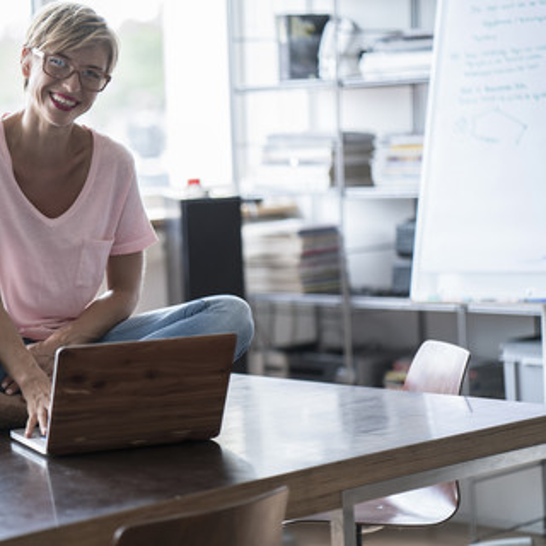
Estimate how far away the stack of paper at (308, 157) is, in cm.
403.9
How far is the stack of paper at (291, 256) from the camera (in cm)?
414.5
